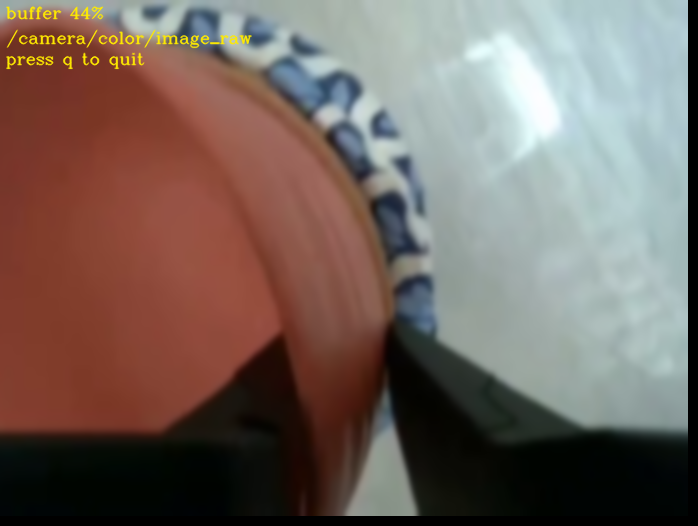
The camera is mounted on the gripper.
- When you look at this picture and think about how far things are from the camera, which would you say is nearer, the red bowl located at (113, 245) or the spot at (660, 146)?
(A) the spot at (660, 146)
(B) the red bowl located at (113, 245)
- B
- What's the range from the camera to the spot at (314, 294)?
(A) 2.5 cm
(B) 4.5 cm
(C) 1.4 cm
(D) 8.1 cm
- D
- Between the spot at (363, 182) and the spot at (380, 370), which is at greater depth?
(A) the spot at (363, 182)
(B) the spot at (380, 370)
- A
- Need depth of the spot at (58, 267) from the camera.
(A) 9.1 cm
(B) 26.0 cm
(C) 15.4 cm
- C
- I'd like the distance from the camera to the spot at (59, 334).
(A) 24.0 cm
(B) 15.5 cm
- B
